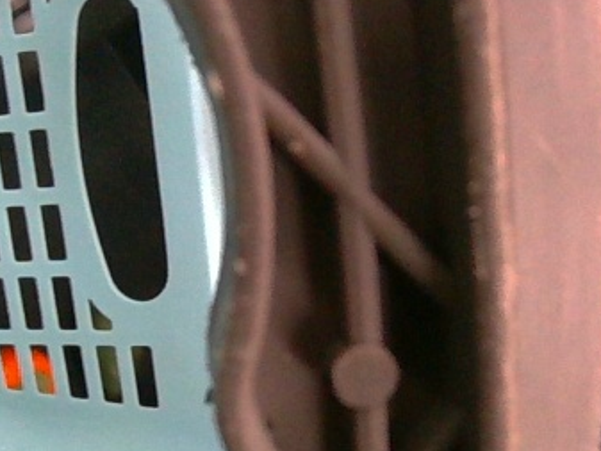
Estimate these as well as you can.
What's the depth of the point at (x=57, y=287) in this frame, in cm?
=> 27.0 centimetres
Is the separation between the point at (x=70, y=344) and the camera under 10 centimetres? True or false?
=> false
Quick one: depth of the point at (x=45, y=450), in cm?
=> 27.2 centimetres
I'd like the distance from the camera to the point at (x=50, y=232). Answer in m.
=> 0.272 metres
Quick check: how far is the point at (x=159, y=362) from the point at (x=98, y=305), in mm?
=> 32 millimetres
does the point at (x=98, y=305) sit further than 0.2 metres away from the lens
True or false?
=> true
